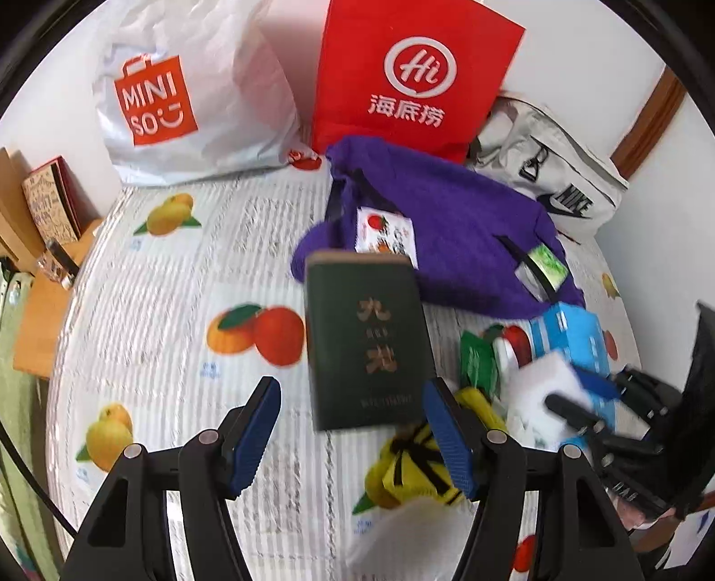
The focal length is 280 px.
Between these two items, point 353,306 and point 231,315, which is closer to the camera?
point 353,306

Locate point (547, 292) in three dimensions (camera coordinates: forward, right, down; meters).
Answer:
(0.262, 0.216, -0.002)

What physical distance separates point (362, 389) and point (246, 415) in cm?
8.0

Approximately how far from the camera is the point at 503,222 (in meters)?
0.36

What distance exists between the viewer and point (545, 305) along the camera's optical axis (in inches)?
9.89

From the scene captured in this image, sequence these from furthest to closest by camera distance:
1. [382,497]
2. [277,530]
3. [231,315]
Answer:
[231,315] → [382,497] → [277,530]

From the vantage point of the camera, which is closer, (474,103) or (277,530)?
(277,530)

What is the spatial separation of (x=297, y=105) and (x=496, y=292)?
33.0 centimetres

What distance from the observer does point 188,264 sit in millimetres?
230

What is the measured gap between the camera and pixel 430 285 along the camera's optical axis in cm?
23.9

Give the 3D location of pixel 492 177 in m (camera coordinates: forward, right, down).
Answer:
(0.376, 0.212, -0.182)

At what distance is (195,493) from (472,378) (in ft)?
0.72

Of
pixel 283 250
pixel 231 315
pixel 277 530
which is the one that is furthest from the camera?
pixel 283 250

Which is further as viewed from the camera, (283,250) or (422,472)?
(283,250)

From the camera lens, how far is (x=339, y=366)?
15.4 cm

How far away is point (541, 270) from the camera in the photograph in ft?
0.95

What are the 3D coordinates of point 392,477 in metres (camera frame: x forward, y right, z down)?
(0.166, 0.026, 0.134)

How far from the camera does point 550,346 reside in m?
0.24

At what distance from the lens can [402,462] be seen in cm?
16.6

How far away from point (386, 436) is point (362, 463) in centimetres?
2.9

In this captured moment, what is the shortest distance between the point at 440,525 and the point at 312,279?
0.22 m

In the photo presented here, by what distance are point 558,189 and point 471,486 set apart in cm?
44.9

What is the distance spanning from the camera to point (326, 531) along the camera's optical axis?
145mm
